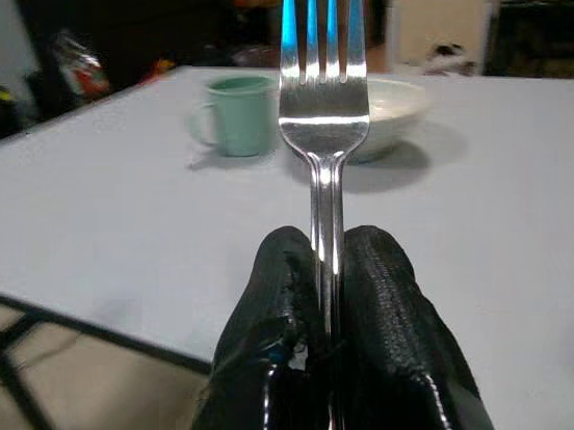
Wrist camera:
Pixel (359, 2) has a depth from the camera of 125 millimeters.
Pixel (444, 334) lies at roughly 64 millimeters from the camera.
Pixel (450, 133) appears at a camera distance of 493 millimeters.
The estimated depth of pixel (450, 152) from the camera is 450 millimeters.
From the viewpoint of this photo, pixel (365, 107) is 119 millimeters away.
